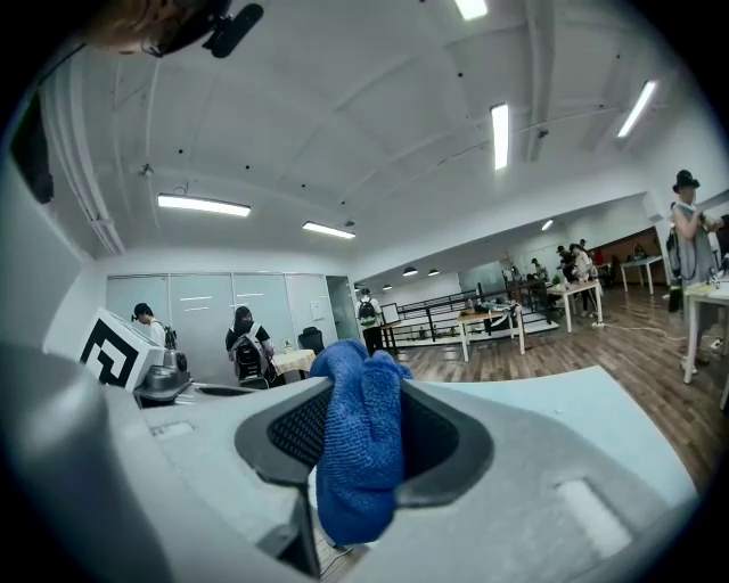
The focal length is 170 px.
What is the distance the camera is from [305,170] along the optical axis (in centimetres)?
252.5

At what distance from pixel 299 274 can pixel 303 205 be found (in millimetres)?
1581

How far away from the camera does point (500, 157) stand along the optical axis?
162.4 cm

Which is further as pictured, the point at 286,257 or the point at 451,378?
the point at 286,257

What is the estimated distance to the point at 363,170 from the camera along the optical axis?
2.836 metres

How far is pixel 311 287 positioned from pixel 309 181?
232.4 centimetres

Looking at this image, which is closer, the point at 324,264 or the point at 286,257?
the point at 286,257

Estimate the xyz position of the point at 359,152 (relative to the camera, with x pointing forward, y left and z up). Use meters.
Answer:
(2.395, 0.109, 2.378)

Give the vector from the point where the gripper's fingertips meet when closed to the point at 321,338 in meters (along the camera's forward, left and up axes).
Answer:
(3.506, 0.953, -0.925)

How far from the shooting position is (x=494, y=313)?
2.243 metres

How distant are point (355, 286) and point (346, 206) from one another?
2.614m

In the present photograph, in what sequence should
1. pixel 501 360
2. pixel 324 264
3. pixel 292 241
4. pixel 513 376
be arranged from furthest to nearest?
pixel 324 264, pixel 292 241, pixel 501 360, pixel 513 376

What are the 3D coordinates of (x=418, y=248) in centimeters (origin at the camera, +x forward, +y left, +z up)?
(408.9, -130.9, 112.2)

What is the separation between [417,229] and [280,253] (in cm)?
333.5

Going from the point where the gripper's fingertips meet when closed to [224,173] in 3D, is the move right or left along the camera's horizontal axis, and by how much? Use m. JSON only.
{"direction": "left", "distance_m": 2.262}

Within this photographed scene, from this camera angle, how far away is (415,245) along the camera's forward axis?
4.137 m

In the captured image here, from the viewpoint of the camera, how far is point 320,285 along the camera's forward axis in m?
4.251

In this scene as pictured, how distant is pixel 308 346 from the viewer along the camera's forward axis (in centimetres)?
339.0

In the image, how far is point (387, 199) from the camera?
3.864 metres

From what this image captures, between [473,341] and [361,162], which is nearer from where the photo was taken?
[361,162]

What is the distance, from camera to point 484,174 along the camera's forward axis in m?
2.940

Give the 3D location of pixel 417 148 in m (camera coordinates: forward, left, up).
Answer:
(2.432, -0.909, 2.568)

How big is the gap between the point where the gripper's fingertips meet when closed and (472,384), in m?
0.921

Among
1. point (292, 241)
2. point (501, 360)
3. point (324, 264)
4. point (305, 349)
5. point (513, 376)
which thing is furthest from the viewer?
point (324, 264)

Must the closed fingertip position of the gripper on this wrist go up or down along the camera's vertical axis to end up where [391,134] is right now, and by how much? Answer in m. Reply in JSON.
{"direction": "up", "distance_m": 2.577}

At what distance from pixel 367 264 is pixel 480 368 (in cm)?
383.7

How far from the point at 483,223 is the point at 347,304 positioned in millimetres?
4112
